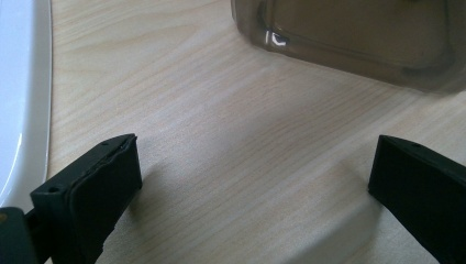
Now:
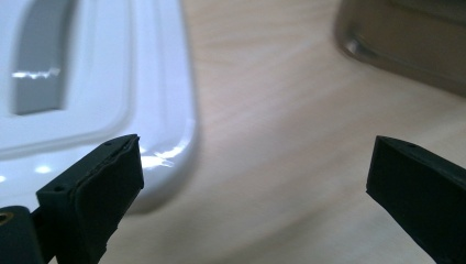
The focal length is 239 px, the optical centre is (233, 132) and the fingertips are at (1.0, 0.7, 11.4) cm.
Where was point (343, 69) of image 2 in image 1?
[250, 63]
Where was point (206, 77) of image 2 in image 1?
[68, 93]
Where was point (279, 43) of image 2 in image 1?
[172, 38]
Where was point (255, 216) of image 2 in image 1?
out of view
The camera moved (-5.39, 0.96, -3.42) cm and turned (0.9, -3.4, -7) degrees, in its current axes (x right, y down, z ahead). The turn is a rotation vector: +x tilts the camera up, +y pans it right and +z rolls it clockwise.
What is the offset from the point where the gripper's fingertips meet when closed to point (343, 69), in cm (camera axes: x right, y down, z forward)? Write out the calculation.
In image 1: (250, 63)
Lens distortion: small
Without the rotation = (250, 63) rotated by (-0.9, 3.4, 7) degrees = (272, 70)
Shift in x = 272 − 343 = -71 px
Pixels from centre = 272 − 233 = 39 px
Depth = (focal length × move right − pixels from centre × move ahead) / shift = (239 × (-5.39) − 39 × (-3.42)) / (-71) = (-1288.21 − (-133.38)) / (-71) = -1154.83 / (-71) = 16.3 cm
Right of the camera = (x − centre x) × depth / focal length = (343 − 233) × 16.3 / 239 = 7.5 cm
Down from the camera = (y − centre y) × depth / focal length = (69 − 132) × 16.3 / 239 = -4.3 cm
Offset = (right, down, depth) − fingertips = (7.5, -4.3, 16.3) − (1.0, 0.7, 11.4) = (6.5, -5.0, 4.9) cm
Is that point where the fingertips would close? no
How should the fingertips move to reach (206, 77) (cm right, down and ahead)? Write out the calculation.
In image 1: (68, 93)
Lens distortion: small
Without the rotation = (68, 93) rotated by (-0.9, 3.4, 7) degrees = (94, 80)
Shift in x = 94 − 206 = -112 px
Pixels from centre = 94 − 233 = -139 px
Depth = (focal length × move right − pixels from centre × move ahead) / shift = (239 × (-5.39) − (-139) × (-3.42)) / (-112) = (-1288.21 − 475.38) / (-112) = -1763.59 / (-112) = 15.7 cm
Right of the camera = (x − centre x) × depth / focal length = (206 − 233) × 15.7 / 239 = -1.8 cm
Down from the camera = (y − centre y) × depth / focal length = (77 − 132) × 15.7 / 239 = -3.6 cm
Offset = (right, down, depth) − fingertips = (-1.8, -3.6, 15.7) − (1.0, 0.7, 11.4) = (-2.8, -4.3, 4.3) cm
Is that point where the fingertips would close? no
